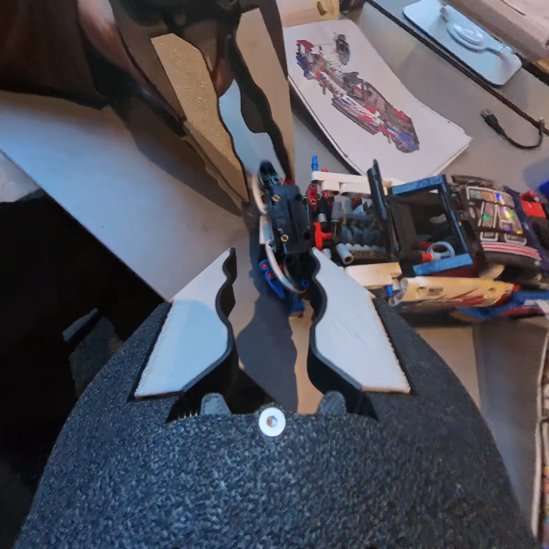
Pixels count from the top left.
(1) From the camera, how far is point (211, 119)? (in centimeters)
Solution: 14.8 centimetres.
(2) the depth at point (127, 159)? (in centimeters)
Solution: 19.7 centimetres.
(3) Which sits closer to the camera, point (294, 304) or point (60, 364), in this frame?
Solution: Point (294, 304).
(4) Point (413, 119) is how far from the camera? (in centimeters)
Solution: 30.9 centimetres.
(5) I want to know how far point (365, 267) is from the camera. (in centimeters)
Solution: 16.3 centimetres.
